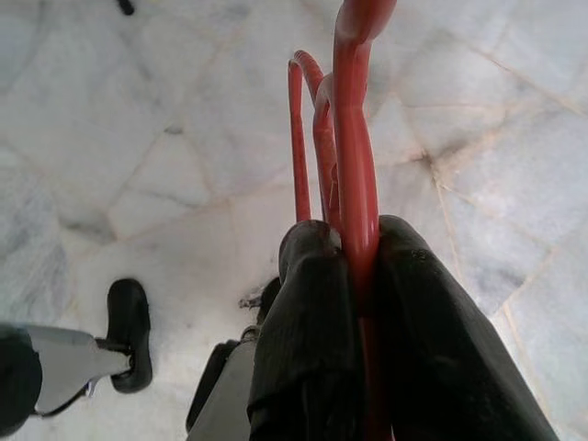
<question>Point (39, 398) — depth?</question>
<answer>37.7 centimeters from the camera.</answer>
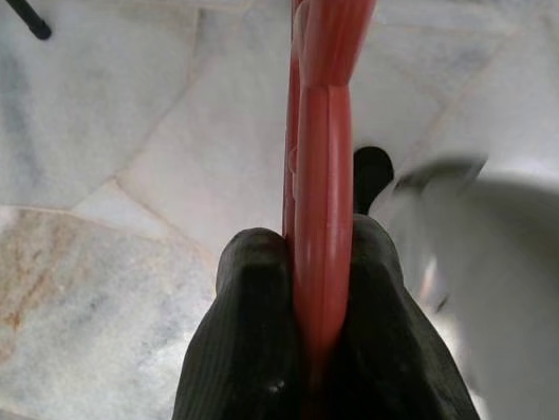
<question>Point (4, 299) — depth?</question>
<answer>64.7 centimeters from the camera.</answer>
